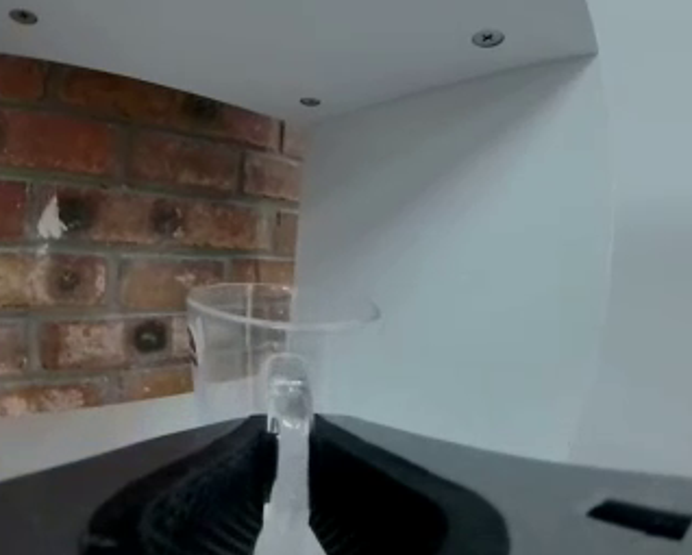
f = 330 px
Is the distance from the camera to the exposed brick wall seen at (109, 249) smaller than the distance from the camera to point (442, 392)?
Nope.
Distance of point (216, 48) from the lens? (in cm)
14.9cm.
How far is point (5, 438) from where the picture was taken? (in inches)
4.8in.
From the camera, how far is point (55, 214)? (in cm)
20.2cm.
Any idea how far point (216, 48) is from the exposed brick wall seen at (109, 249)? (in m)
0.197m.
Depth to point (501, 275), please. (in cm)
17.6cm.
